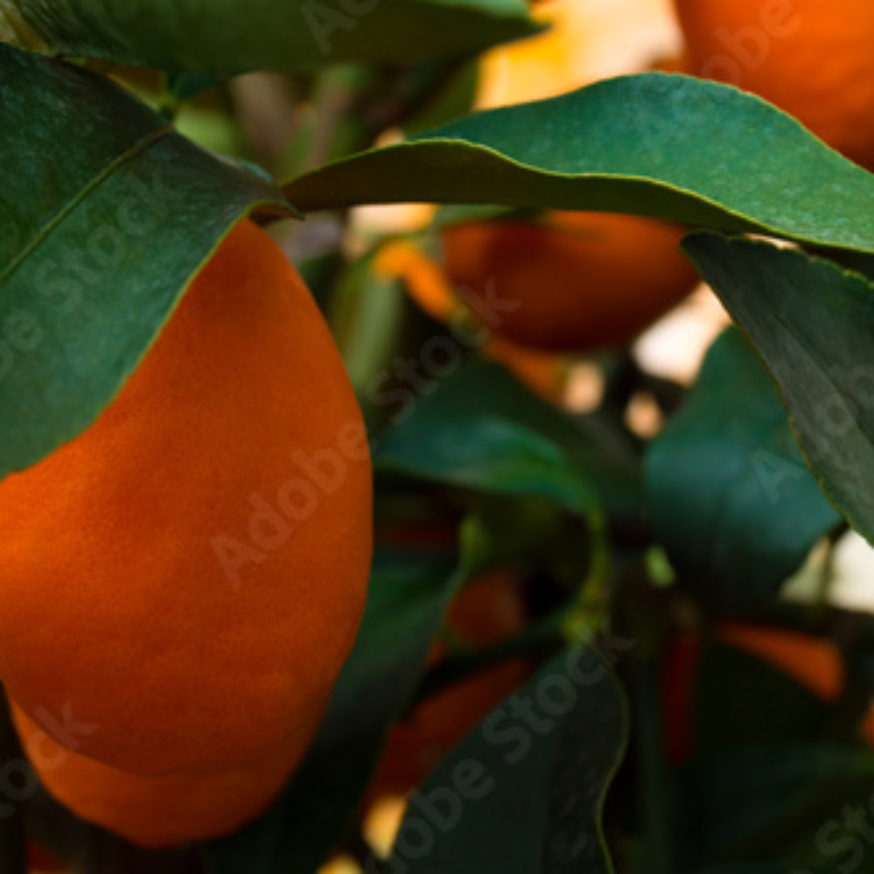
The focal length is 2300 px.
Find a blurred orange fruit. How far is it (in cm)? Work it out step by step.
Location: (568, 276)
Edges: (450, 274), (696, 279)
Apparent size = sqrt((696 - 450)**2 + (279 - 274)**2) = 246 px
Actual size ~ 2.7 cm
Distance from the camera = focal length * actual size / apparent size = 2300 * 2.7 / 246 = 25.2 cm
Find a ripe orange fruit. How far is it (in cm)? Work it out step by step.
Location: (190, 539)
Edges: (101, 759), (295, 271)
Apparent size = sqrt((295 - 101)**2 + (759 - 271)**2) = 525 px
Actual size ~ 3.5 cm
Distance from the camera = focal length * actual size / apparent size = 2300 * 3.5 / 525 = 15.3 cm
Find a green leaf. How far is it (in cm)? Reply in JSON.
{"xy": [654, 169], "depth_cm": 14.9}
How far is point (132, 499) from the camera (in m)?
0.149
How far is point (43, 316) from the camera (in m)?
0.139
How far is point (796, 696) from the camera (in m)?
0.253
